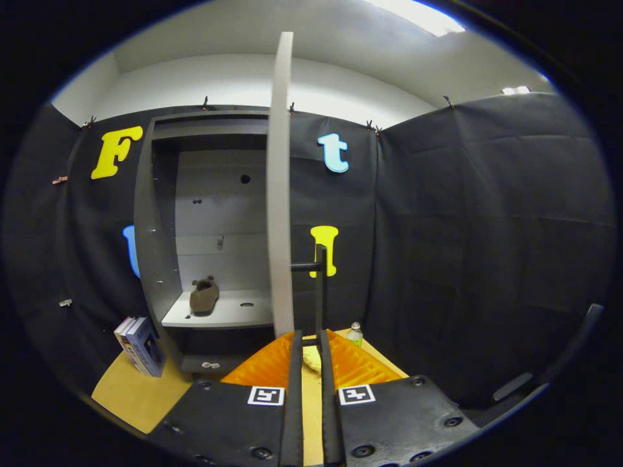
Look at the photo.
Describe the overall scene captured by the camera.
A gripper with orange fingers and printed square markers points toward a tall grey cabinet with its door open and a brown plush toy inside. Black fabric hangs around the area, decorated with yellow and blue letters. Books stand on a light wood-coloured surface to the left, and a bottle is to the right behind the gripper.
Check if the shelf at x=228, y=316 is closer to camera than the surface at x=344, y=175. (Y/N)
Y
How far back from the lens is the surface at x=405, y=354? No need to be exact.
98 cm
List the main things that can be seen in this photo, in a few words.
Cabinet, brown plush toy, books, decorative letters, dark curtains, bottle, gripper
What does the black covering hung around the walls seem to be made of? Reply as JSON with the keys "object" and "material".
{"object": "black wall covering", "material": "fabric"}
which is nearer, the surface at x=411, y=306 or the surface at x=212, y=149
the surface at x=212, y=149
